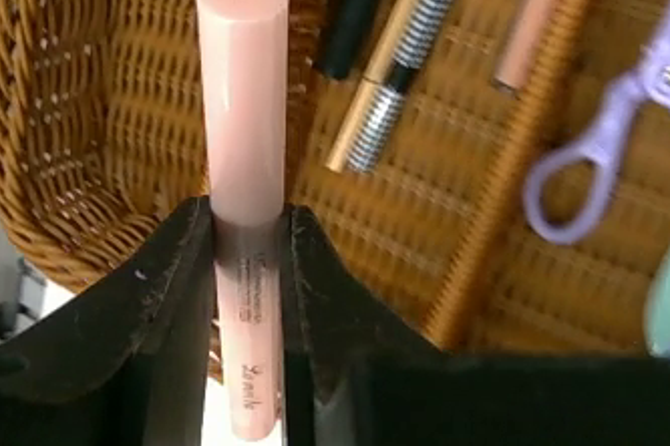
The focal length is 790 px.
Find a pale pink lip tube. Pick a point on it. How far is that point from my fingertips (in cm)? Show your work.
Where the fingertips would meet: at (244, 218), depth: about 14.9 cm
Pale pink lip tube: at (244, 5), depth: about 10.6 cm
Forward = object depth - fingertip depth = 10.6 - 14.9 = -4.3 cm
Right of the fingertips: about 0.2 cm
Down from the fingertips: about -3.4 cm
Straight-line distance = sqrt(forward^2 + right^2 + down^2) = sqrt((-4.3)^2 + 0.2^2 + (-3.4)^2) = 5.5 cm
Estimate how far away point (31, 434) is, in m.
0.046
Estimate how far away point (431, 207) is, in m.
0.291
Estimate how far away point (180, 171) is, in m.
0.344
